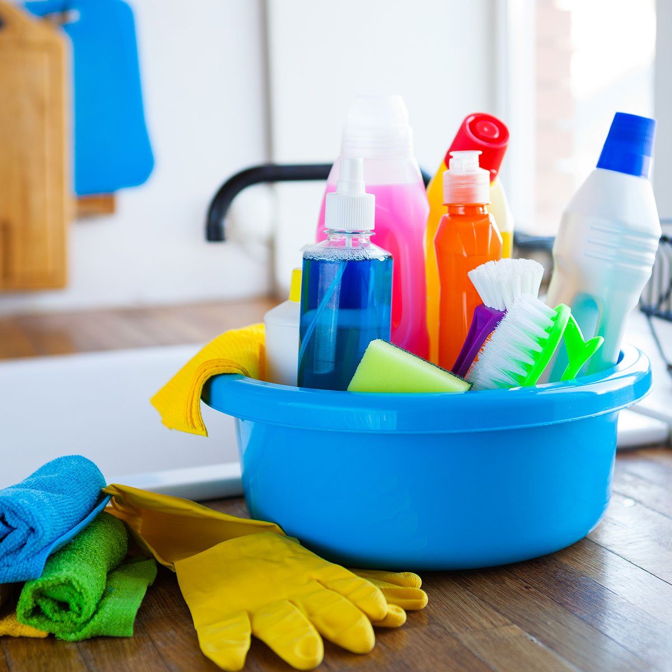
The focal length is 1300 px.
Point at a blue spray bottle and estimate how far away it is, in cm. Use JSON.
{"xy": [344, 288], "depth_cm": 97.4}
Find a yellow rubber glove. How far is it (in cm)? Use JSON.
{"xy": [214, 527], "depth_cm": 105.2}
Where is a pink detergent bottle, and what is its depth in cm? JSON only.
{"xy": [393, 206], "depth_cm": 107.6}
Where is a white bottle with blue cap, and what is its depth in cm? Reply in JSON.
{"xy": [609, 239], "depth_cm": 103.0}
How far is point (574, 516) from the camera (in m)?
1.009
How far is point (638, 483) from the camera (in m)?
1.209
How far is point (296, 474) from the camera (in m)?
0.982
